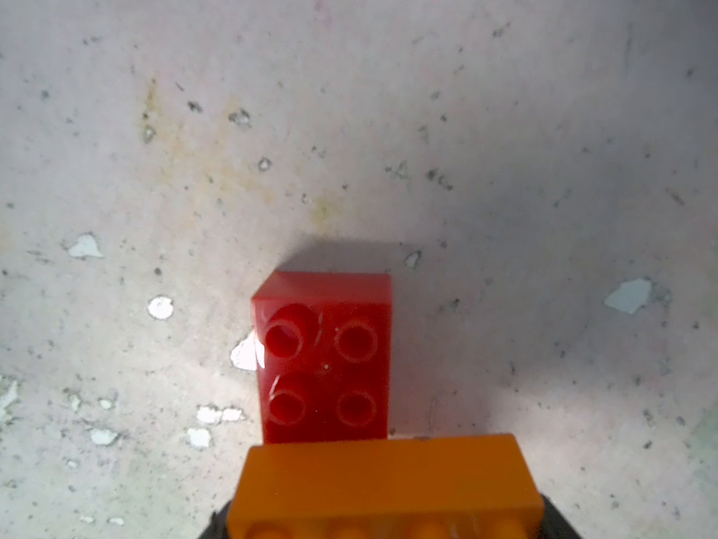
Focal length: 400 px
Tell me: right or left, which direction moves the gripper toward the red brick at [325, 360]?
Left.
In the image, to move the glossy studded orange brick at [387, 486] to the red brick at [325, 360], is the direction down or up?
Up.
